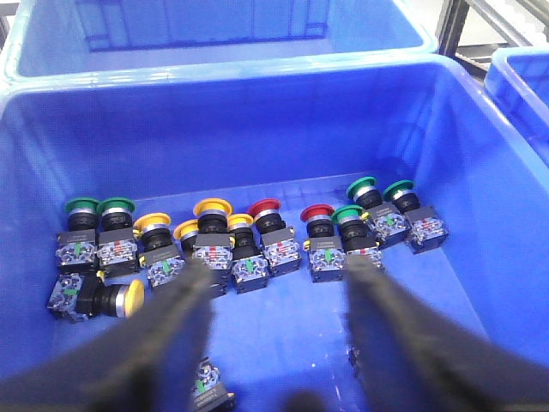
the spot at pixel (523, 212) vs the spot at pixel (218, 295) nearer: spot at pixel (523, 212)
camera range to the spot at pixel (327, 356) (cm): 38.6
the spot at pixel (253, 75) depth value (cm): 39.1
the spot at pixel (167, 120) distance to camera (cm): 40.8
